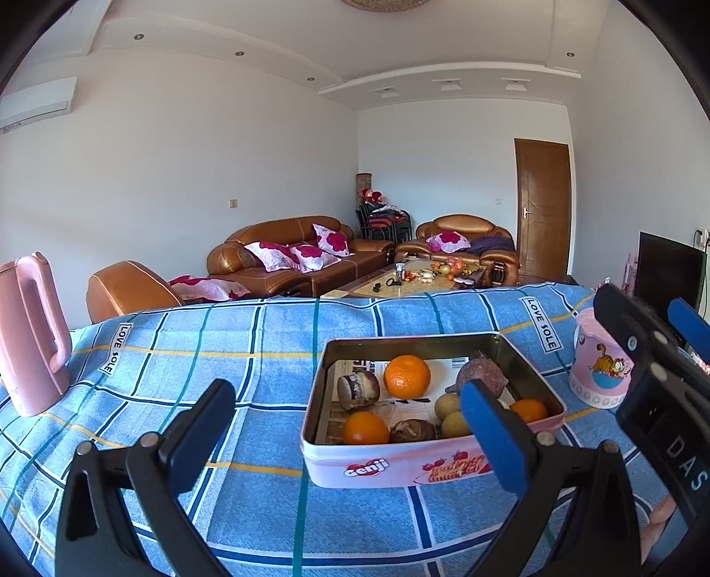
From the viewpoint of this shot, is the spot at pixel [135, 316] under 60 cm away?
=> yep
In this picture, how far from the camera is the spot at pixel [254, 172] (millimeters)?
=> It's about 2663 mm away.
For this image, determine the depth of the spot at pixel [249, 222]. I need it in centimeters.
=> Around 273.1 cm.
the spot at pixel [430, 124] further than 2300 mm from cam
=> yep
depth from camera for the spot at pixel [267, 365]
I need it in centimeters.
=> The depth is 31.2 cm.
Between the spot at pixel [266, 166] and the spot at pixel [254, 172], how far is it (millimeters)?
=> 190 mm or so.
